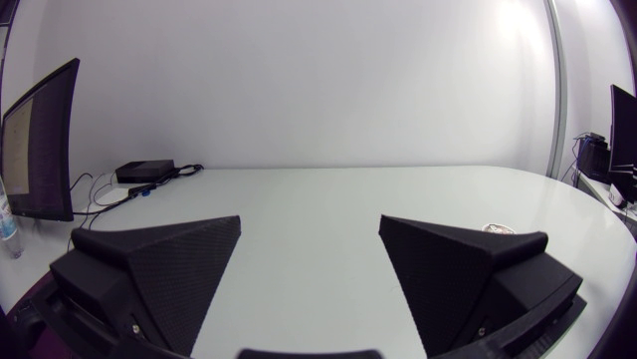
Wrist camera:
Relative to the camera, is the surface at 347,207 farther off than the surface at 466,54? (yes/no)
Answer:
No.
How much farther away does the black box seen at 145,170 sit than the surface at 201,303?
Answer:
57.6 cm behind.
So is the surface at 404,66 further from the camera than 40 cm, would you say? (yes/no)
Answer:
Yes.
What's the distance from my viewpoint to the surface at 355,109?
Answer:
I'd say 73.3 cm.
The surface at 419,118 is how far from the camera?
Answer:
Somewhere near 73.5 cm.
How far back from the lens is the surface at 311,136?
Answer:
Estimated at 76.4 cm.
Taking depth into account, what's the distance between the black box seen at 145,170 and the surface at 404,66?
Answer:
Best guess: 97.0 cm.
